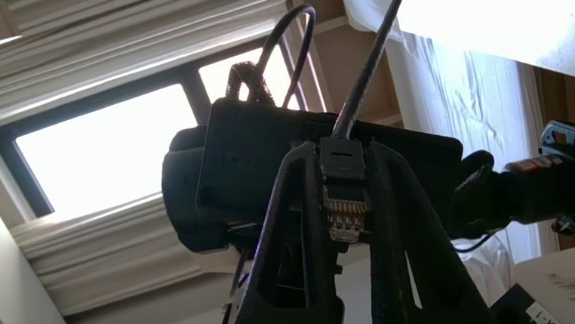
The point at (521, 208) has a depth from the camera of 2.0 ft.
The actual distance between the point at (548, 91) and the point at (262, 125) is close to 4.0 ft.
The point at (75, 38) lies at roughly 7.2 ft from the camera.
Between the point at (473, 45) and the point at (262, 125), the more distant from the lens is the point at (473, 45).
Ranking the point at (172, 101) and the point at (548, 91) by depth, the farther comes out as the point at (172, 101).
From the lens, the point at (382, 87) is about 7.9 ft away.
